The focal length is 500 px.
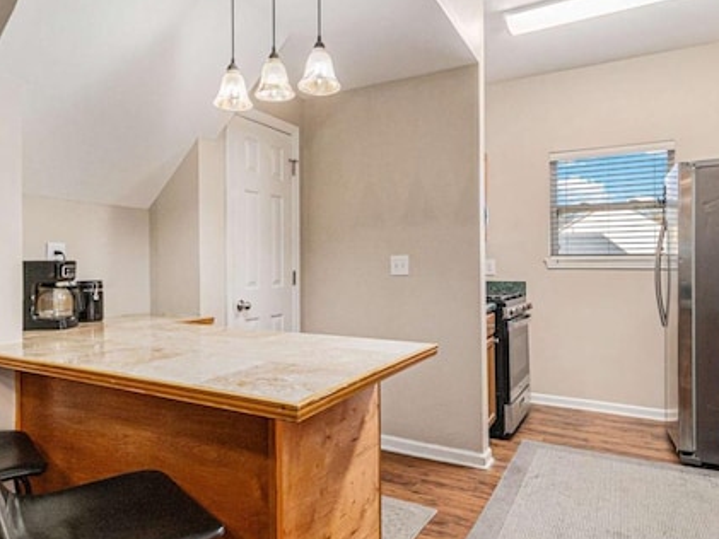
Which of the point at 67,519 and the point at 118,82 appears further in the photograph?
the point at 118,82

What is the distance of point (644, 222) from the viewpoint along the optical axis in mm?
4081

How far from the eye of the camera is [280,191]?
345 cm

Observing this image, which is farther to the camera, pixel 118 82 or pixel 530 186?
pixel 530 186

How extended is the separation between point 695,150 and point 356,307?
9.09 ft

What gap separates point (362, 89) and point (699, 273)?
2300 millimetres

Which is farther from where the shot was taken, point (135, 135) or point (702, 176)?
point (702, 176)

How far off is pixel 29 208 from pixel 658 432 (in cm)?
417

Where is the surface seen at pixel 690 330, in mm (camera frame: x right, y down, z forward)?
(1927, 353, 3100)

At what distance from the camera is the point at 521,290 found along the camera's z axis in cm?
410

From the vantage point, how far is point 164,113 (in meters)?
2.47

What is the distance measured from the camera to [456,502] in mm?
2575

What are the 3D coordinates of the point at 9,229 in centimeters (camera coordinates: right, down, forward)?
(-127, -15, 174)

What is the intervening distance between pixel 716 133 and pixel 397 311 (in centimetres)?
271

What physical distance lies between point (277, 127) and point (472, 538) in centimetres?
263

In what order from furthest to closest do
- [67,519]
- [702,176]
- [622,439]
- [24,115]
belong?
[622,439] → [702,176] → [24,115] → [67,519]

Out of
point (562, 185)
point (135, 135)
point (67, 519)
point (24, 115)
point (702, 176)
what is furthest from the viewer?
point (562, 185)

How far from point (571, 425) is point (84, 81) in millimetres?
3775

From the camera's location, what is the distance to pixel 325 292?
11.6 feet

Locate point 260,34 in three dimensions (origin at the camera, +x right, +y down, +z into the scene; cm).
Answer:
(-50, -118, 249)

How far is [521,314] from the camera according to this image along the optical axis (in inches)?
151

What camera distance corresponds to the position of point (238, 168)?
3038mm

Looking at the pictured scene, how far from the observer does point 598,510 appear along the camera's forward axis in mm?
2513
